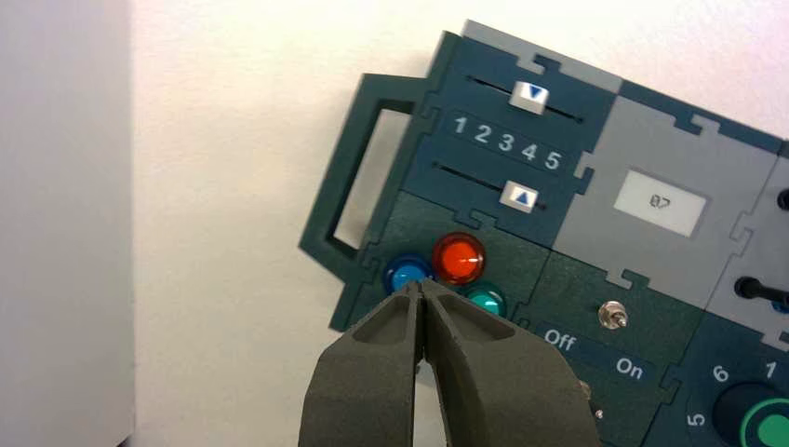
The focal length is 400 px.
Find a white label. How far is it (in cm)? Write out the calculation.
Position in the image: (653, 200)
Opposite edges: (621, 188), (697, 218)
Apparent size = √((697 - 621)² + (218 - 188)²) = 82 px
Actual size ≈ 4.6 cm
Distance from the camera = focal length × actual size / apparent size = 400 × 4.6 / 82 = 22.4 cm
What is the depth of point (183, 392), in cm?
36.5
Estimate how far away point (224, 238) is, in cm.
35.1
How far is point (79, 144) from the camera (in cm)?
30.0
